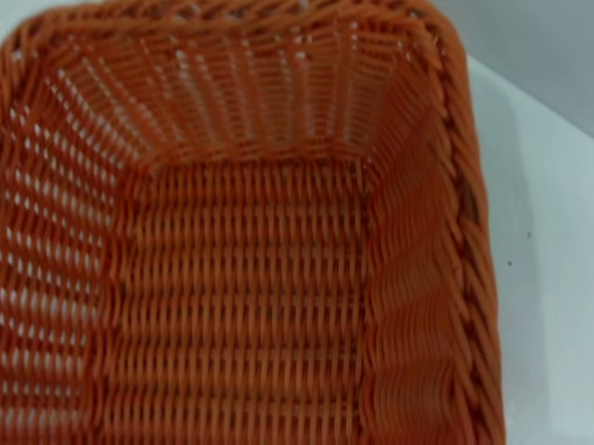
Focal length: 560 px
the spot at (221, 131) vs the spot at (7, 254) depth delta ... 1.9 inches
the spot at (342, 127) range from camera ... 11.0 inches
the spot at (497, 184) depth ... 11.0 inches
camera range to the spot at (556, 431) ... 9.3 inches
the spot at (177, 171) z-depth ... 12.0 inches
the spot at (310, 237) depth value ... 11.0 inches
